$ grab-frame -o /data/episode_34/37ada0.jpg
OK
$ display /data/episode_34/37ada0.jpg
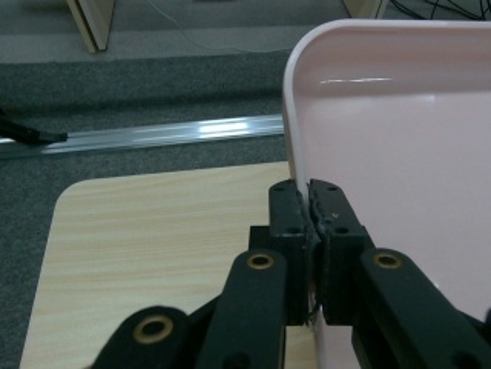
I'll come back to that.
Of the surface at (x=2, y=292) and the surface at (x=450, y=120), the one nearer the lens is the surface at (x=450, y=120).
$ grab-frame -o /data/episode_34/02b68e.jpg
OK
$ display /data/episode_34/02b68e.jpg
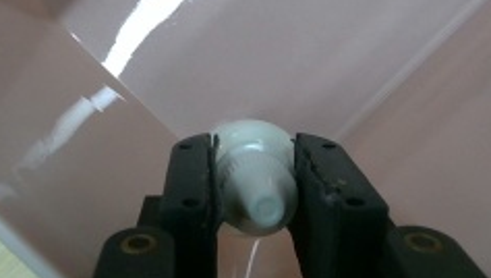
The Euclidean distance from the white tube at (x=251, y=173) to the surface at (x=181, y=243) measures 2.5 cm.
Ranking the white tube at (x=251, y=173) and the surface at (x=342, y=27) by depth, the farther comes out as the surface at (x=342, y=27).
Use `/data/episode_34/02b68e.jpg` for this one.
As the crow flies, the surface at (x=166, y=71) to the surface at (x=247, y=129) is 8.8 cm.
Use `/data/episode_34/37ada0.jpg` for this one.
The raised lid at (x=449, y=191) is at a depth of 16.8 cm.
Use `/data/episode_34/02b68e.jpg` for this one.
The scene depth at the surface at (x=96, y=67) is 18.9 cm.
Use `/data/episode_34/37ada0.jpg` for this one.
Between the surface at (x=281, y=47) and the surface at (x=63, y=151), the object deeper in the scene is the surface at (x=281, y=47).
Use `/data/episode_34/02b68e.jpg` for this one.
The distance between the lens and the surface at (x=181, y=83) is 19.3 cm.
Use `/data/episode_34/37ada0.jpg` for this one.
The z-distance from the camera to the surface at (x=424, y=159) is 17.1 cm.
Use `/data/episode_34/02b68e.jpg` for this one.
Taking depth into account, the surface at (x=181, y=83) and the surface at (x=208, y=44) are 2.0 cm apart.
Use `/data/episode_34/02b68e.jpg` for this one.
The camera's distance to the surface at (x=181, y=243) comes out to 7.6 cm.
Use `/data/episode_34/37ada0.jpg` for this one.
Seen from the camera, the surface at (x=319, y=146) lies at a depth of 17.1 cm.
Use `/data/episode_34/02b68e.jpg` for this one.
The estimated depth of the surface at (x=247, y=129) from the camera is 11.5 cm.
